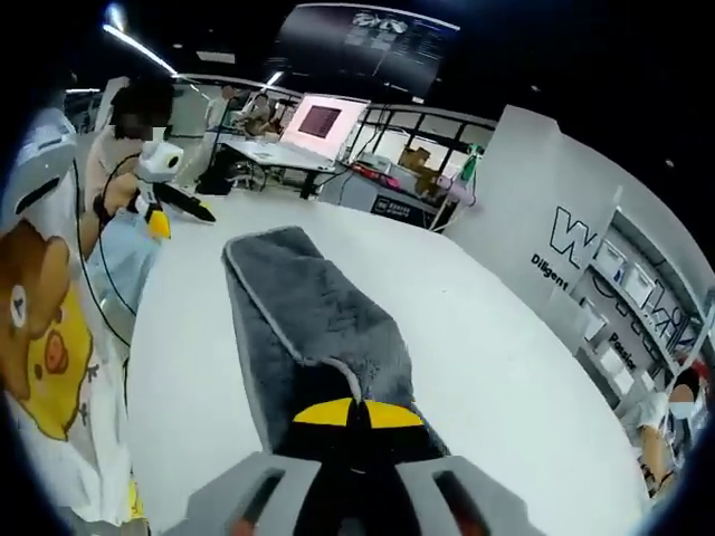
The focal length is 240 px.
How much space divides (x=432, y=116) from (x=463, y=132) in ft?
2.80

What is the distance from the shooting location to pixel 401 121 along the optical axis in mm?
4079

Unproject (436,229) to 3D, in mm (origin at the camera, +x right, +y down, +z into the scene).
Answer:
(949, -713, 2726)

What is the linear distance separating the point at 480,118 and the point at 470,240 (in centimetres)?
225.8

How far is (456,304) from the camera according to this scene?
531mm

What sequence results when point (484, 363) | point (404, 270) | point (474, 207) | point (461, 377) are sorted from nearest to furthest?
point (461, 377) < point (484, 363) < point (404, 270) < point (474, 207)

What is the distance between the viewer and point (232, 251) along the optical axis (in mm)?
316

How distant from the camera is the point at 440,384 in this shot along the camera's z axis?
0.947 ft

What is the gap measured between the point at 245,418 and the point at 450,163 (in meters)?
4.14

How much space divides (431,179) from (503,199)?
896 millimetres

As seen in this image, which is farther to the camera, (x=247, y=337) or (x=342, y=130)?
(x=342, y=130)

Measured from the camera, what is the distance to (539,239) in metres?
1.96

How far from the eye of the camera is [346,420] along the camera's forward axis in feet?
0.28

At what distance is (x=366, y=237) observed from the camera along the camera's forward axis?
64.9 cm

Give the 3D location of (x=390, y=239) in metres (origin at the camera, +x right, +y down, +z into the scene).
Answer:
(0.099, -0.150, 0.723)

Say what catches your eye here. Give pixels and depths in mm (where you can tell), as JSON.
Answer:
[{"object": "bear-print shirt", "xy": [50, 335]}, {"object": "monitor", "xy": [318, 121], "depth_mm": 631}, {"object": "towel", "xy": [318, 318], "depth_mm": 273}]

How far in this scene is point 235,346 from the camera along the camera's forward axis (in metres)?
0.21

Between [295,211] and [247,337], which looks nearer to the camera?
[247,337]
